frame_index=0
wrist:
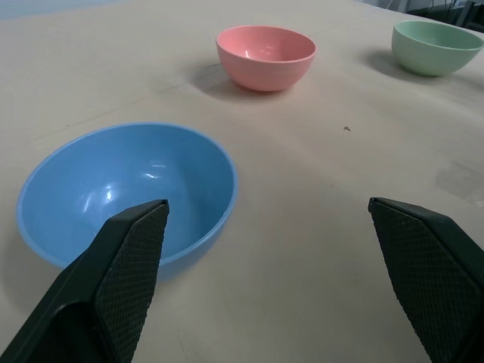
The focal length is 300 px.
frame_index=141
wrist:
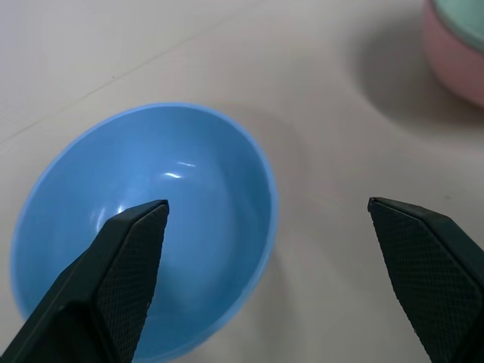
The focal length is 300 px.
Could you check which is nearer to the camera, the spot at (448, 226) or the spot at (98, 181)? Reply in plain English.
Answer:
The spot at (448, 226) and the spot at (98, 181) differ in depth, and the closer of them is the spot at (448, 226).
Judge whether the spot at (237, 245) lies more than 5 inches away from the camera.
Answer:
yes
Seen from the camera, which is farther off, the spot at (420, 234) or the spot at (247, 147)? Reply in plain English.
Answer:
Out of the spot at (420, 234) and the spot at (247, 147), the one further from the camera is the spot at (247, 147).
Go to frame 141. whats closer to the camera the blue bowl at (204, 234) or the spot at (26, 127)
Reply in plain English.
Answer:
For the blue bowl at (204, 234) versus the spot at (26, 127), closer to the camera is the blue bowl at (204, 234).
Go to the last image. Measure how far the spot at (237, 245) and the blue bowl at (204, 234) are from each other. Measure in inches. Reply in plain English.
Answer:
Straight-line distance, the spot at (237, 245) to the blue bowl at (204, 234): 0.9 inches.
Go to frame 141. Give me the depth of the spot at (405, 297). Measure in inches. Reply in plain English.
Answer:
The estimated depth of the spot at (405, 297) from the camera is 3.2 inches.
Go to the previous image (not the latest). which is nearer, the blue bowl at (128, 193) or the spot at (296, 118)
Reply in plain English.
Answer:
Of the blue bowl at (128, 193) and the spot at (296, 118), the camera is closer to the blue bowl at (128, 193).
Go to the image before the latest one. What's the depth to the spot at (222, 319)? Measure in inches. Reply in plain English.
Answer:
The z-distance from the camera to the spot at (222, 319) is 7.3 inches.
